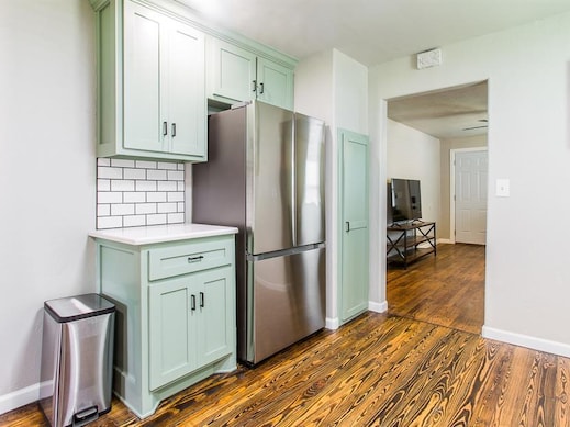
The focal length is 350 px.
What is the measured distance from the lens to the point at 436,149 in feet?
24.5

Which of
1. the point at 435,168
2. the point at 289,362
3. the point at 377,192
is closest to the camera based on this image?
the point at 289,362

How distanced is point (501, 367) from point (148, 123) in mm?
2647

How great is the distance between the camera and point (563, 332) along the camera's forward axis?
7.45 feet

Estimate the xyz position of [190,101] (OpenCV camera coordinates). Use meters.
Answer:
(-0.60, -0.72, 2.29)

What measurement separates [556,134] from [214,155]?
2.34m

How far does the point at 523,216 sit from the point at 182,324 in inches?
94.6

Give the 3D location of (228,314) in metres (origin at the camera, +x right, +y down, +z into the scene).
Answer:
(-0.34, 0.63, 2.19)

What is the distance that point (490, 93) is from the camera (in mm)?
2563

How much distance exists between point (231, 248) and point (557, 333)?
2.30 metres

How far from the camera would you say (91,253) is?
2157 mm

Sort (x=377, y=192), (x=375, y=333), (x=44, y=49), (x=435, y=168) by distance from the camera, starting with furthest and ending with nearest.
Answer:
(x=435, y=168) > (x=377, y=192) > (x=375, y=333) > (x=44, y=49)

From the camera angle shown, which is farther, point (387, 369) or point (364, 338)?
point (364, 338)

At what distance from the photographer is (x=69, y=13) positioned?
205cm

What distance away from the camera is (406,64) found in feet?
9.80

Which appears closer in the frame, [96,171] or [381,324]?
[96,171]

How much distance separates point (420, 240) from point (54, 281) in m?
5.12

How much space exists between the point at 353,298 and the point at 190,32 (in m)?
2.40

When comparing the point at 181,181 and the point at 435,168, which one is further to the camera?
the point at 435,168

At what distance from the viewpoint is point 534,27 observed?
233cm

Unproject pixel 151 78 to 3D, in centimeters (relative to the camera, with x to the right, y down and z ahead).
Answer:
(-77, -79, 208)

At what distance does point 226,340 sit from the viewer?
2.18 metres

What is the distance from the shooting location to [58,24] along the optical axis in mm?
2014
